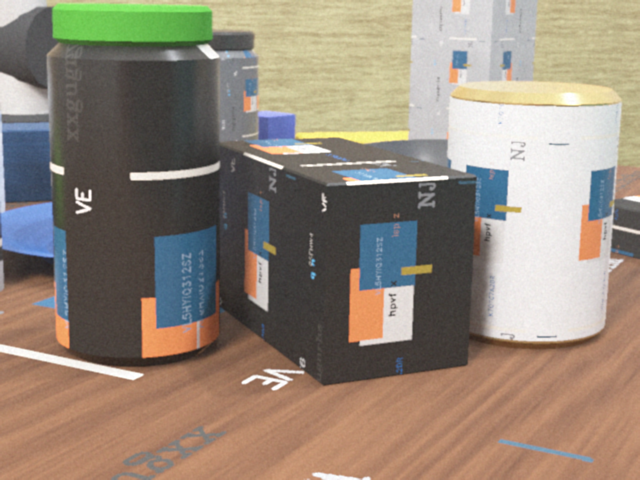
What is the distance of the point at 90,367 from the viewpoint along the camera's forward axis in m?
0.449

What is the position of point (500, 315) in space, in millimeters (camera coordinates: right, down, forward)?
(77, 32, 478)

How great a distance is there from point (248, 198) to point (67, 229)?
8.5cm

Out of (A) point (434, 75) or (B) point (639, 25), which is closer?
(A) point (434, 75)

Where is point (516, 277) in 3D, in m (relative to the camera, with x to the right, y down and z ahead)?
(0.083, 0.016, 0.472)

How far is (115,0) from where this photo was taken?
3007 mm

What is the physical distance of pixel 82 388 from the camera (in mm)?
425

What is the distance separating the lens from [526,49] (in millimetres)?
872

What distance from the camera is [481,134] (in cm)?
46.9

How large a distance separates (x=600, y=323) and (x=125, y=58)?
0.771 ft

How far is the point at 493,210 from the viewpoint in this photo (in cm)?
47.1

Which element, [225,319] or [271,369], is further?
[225,319]

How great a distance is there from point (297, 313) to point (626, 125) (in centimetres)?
351.8

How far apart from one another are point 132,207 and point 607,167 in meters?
0.200

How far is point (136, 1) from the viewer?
303.1cm

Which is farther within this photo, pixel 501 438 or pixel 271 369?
pixel 271 369

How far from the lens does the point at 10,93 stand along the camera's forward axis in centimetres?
102.6
